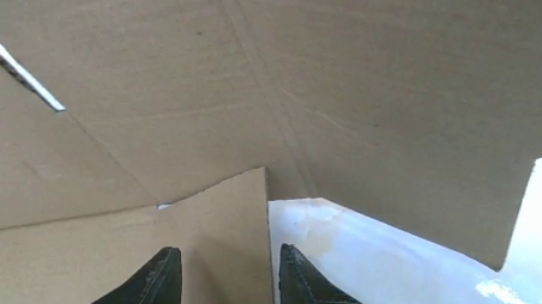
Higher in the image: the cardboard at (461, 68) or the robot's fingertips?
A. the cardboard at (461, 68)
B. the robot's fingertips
A.
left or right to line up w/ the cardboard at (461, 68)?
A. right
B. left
A.
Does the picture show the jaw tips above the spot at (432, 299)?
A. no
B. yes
B.
